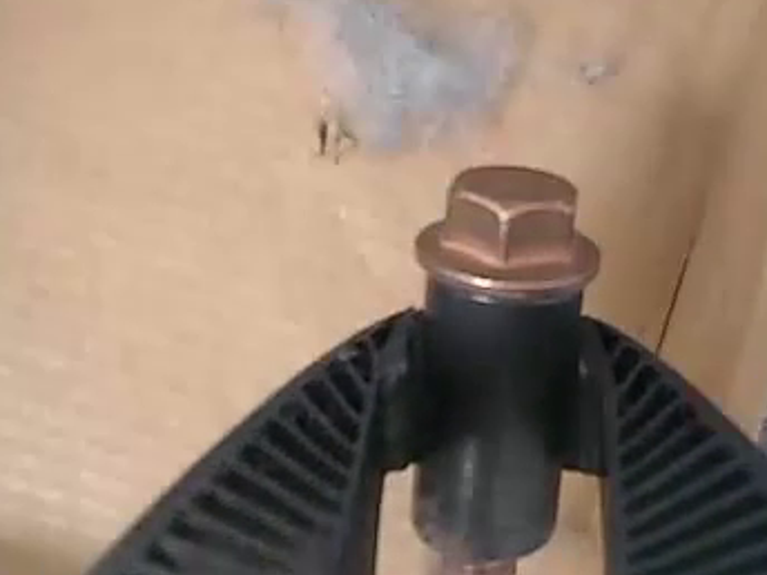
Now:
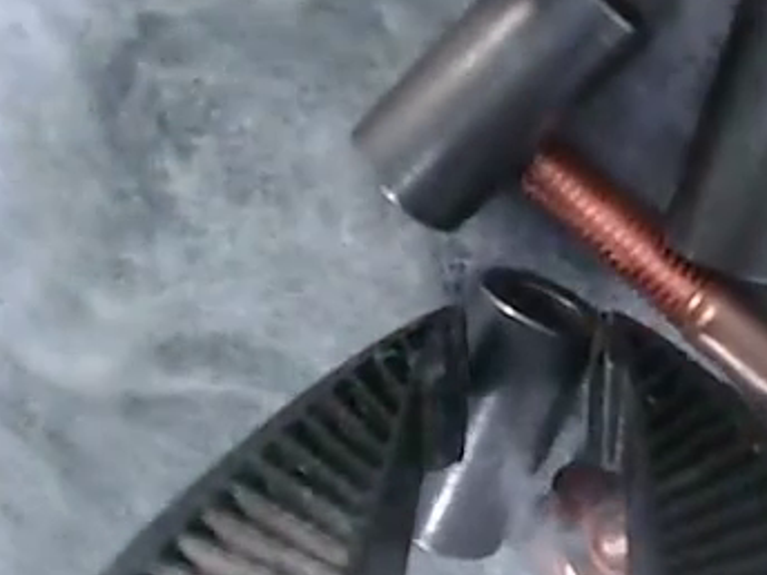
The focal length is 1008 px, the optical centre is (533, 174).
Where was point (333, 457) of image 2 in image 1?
on the gripper
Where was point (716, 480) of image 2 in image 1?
on the gripper
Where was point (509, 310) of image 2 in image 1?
moved
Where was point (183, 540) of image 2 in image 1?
on the gripper
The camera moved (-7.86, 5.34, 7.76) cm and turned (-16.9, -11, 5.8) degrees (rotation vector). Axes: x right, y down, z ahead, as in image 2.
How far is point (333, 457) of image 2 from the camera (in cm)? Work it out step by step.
In image 1: it moves with the camera, so can't triangulate
Depth ≈ 10.2 cm
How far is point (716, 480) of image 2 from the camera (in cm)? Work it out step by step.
In image 1: it moves with the camera, so can't triangulate
Depth ≈ 9.8 cm
